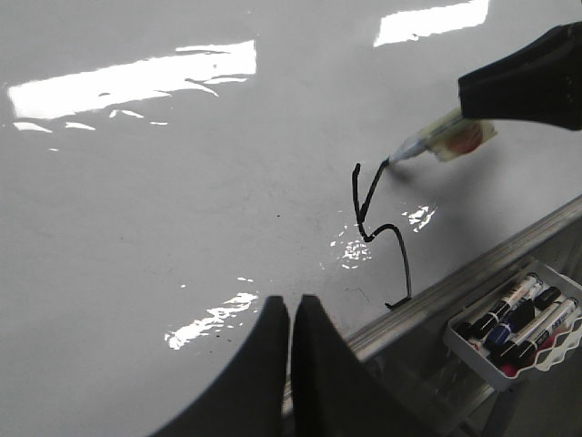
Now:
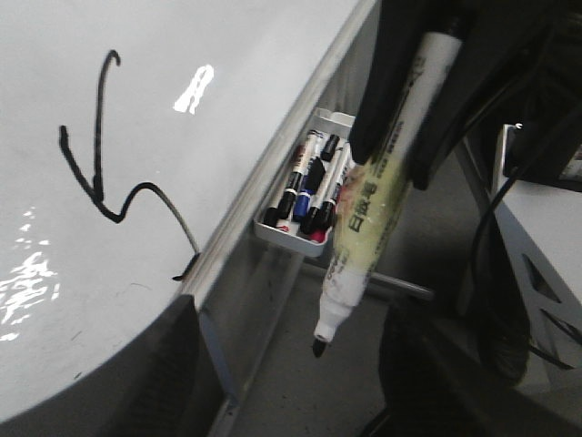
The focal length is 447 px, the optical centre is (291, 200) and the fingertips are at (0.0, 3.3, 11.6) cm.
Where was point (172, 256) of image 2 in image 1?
[391, 286]
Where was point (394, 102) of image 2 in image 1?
out of view
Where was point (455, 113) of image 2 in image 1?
out of view
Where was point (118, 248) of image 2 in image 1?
[360, 258]
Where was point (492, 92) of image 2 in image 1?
out of view
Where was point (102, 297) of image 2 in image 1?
[337, 284]
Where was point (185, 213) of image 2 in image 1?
[412, 262]
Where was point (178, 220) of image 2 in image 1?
[404, 264]
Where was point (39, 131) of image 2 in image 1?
[345, 160]
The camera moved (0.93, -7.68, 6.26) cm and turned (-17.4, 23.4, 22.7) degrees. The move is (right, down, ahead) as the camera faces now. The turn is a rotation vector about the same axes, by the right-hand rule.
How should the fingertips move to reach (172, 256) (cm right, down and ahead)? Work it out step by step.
In image 1: (391, 286)
Lens distortion: small
Corrected for the turn = (391, 286) rotated by (17.4, -23.4, -22.7) degrees = (207, 142)
Disparity in y = 142 − 256 = -114 px
Pixels from centre = 142 − 200 = -58 px
Depth = (focal length × move down − pixels from centre × move ahead) / disparity = (447 × (-7.68) − (-58) × 6.26) / (-114) = (-3432.96 − (-363.08)) / (-114) = -3069.88 / (-114) = 26.9 cm
Right of the camera = (x − centre x) × depth / focal length = (172 − 291) × 26.9 / 447 = -7.2 cm
Down from the camera = (y − centre y) × depth / focal length = (256 − 200) × 26.9 / 447 = 3.4 cm
Offset = (right, down, depth) − fingertips = (-7.2, 3.4, 26.9) − (0.0, 3.3, 11.6) = (-7.2, 0.1, 15.3) cm
Would closing now pinch that exact spot? no
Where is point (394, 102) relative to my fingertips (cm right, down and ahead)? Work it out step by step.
In image 1: out of view, so can't triangulate
Depth ≈ 15.2 cm
Right of the camera = (x − centre x) × depth / focal length = (394 − 291) × 15.2 / 447 = 3.5 cm
Down from the camera = (y − centre y) × depth / focal length = (102 − 200) × 15.2 / 447 = -3.3 cm
Offset = (right, down, depth) − fingertips = (3.5, -3.3, 15.2) − (0.0, 3.3, 11.6) = (3.5, -6.6, 3.6) cm
Would closing now pinch that exact spot? no
